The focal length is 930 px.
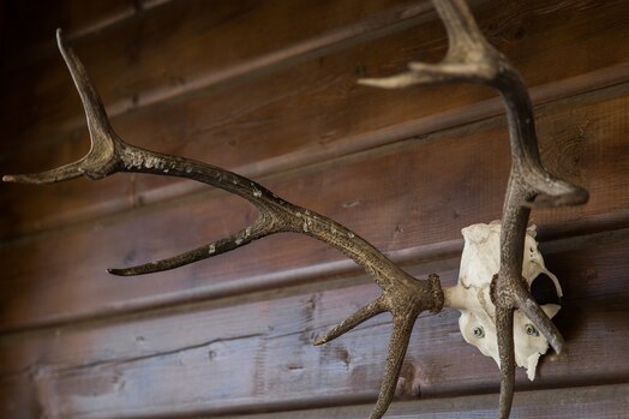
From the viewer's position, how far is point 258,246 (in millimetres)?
1656

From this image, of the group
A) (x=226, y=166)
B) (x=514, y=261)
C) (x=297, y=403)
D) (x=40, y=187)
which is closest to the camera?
(x=514, y=261)

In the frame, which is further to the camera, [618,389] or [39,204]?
[39,204]

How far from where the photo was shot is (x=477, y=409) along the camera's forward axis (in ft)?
4.25

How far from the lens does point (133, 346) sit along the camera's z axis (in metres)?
1.79

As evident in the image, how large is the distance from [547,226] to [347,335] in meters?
0.37

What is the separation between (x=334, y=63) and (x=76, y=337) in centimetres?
78

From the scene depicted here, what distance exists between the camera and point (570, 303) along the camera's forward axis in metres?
1.24

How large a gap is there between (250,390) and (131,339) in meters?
0.33

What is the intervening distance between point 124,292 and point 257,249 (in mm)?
345

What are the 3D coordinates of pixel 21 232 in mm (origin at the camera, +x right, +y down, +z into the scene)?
(-654, 51, 2100)

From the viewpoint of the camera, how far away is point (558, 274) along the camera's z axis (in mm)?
1264

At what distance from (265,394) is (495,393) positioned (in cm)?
43

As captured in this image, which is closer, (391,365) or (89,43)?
(391,365)

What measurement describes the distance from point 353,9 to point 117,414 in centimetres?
87

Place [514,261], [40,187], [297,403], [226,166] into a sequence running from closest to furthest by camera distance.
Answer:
1. [514,261]
2. [297,403]
3. [226,166]
4. [40,187]

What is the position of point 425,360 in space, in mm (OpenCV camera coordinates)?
(164, 223, 1373)

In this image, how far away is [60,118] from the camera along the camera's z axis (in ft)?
6.97

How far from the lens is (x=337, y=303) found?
4.92 ft

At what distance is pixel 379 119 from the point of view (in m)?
1.55

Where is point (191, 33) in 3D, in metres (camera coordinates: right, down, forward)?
(-0.25, -0.36, 1.92)

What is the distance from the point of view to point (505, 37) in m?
1.43
